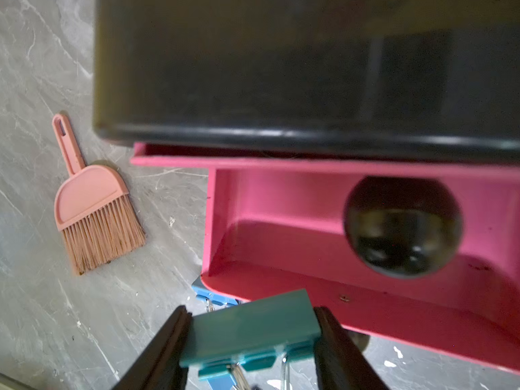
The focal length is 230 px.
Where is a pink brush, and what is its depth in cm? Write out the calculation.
Position in the image: (98, 224)
Opposite edges: (56, 114), (112, 260)
Size in the image = √((112 − 56)² + (260 − 114)²) = 156 px
Physical size ≈ 19.7 cm
Depth = focal length × physical size ÷ size in the image = 230 × 19.7 ÷ 156 = 29.0 cm
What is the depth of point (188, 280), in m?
0.269
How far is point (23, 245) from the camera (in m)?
0.345
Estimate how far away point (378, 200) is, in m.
0.066
